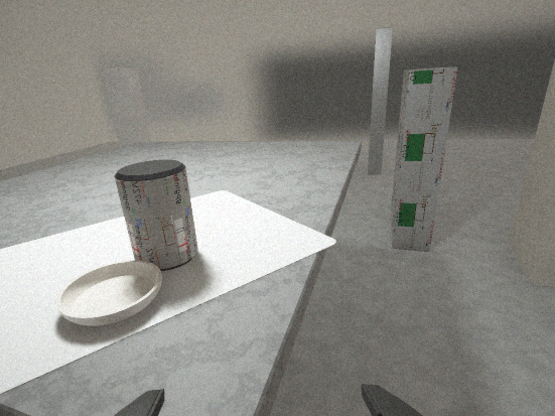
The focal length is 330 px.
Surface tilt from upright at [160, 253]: 0 degrees
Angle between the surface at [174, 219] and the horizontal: 90 degrees
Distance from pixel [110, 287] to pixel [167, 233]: 78 mm
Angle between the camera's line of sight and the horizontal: 21 degrees
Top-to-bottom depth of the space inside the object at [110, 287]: 13 mm
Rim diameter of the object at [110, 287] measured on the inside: 87 mm
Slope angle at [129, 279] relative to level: 2 degrees
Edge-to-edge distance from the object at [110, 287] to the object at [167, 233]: 4 mm
